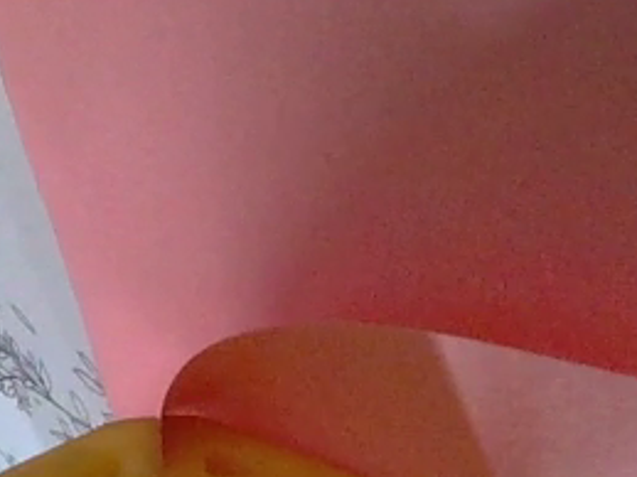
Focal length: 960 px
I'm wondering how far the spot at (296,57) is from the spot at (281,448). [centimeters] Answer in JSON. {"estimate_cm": 3.5}
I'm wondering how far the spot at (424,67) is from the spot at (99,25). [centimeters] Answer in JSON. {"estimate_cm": 3.6}
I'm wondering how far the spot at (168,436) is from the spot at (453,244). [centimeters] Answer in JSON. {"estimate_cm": 3.1}
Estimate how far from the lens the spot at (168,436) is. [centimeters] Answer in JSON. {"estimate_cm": 8.6}
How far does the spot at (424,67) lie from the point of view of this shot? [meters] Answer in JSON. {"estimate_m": 0.069}
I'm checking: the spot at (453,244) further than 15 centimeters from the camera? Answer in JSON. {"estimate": false}
